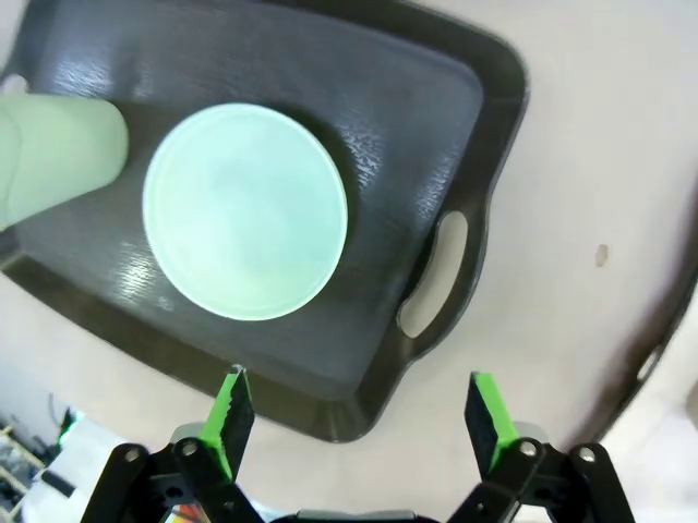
<question>Can you tell how far the point at <380, 262> is from the camera?
A: 165 millimetres
B: 109 millimetres
C: 250 millimetres
D: 72 millimetres</question>
<answer>C</answer>
<question>How far is the point at <197, 474> from where the picture was taken?
A: 127 millimetres
B: 85 millimetres</question>
<answer>B</answer>
<question>Check the photo: how much farther is the point at <510, 85> than the point at <221, 490>?
A: 188 millimetres
B: 108 millimetres
C: 62 millimetres
D: 327 millimetres</question>
<answer>B</answer>
<question>If you measured from the camera, would the point at <392, 493> or the point at <594, 267> be closer?
A: the point at <594, 267>
B: the point at <392, 493></question>
<answer>A</answer>
<question>How far is the point at <380, 262> away from the point at <392, 493>?
A: 49 millimetres
B: 226 millimetres
C: 105 millimetres
D: 486 millimetres</question>
<answer>B</answer>
<question>Camera-to-point at <587, 478> range?
A: 16 millimetres
B: 78 millimetres
C: 35 millimetres
D: 171 millimetres</question>
<answer>B</answer>
<question>Please determine how far apart the point at <221, 490> and the point at <594, 267> are.
A: 525 millimetres
B: 255 millimetres</question>
<answer>B</answer>
